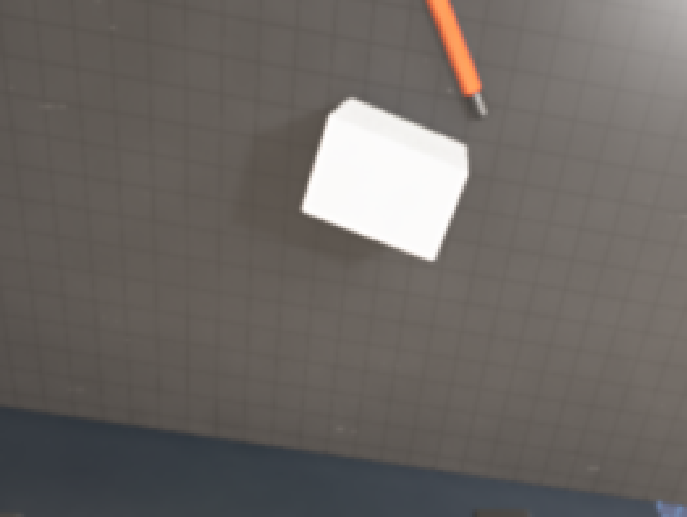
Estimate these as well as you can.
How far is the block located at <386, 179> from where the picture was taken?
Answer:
323 mm.
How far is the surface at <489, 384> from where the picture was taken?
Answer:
416 mm.
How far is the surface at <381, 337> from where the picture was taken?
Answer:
417 mm.
